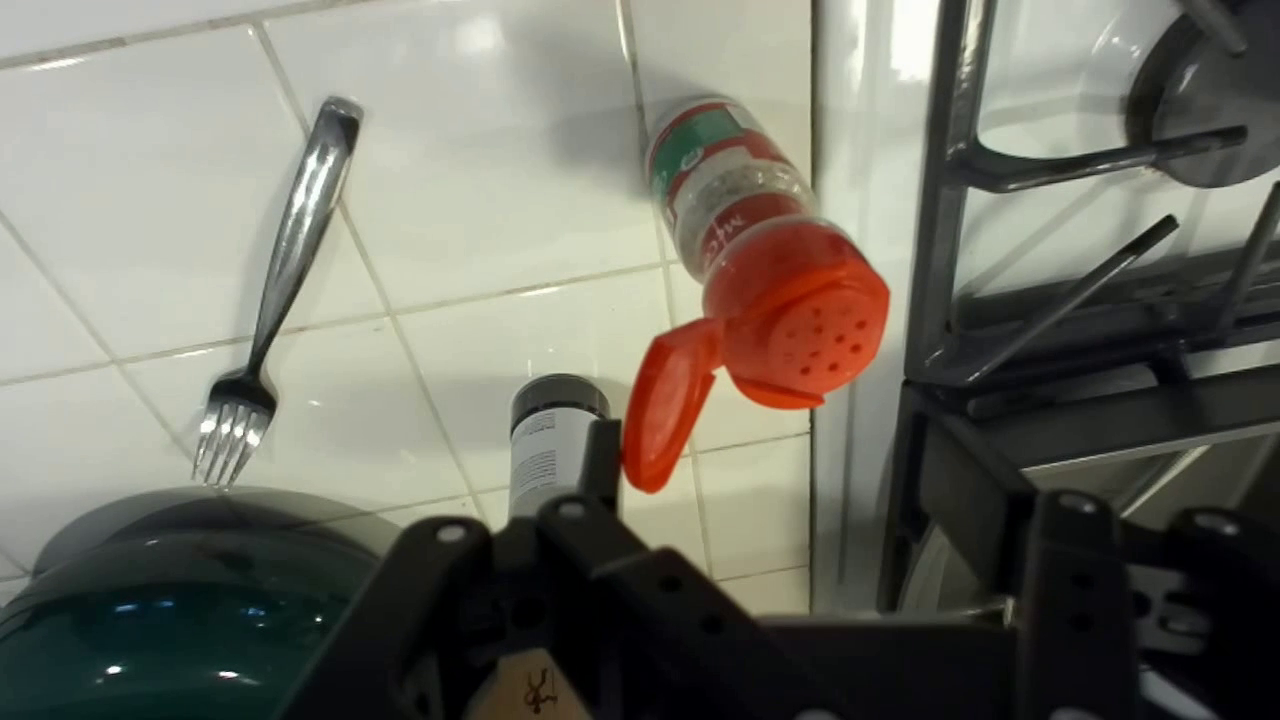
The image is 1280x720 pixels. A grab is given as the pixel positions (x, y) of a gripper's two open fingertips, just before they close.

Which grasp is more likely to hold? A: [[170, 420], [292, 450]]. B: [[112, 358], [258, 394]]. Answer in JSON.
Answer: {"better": "A", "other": "finger_hits_object"}

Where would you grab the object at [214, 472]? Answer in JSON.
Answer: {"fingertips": [[175, 417], [285, 450]]}

